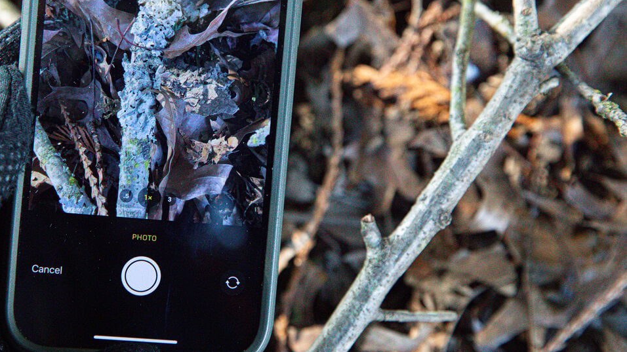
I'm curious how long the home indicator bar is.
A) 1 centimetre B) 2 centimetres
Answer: B)
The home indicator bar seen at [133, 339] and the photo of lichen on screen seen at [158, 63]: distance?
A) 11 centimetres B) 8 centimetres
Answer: B)
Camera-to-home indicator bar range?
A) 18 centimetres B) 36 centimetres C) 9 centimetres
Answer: A)
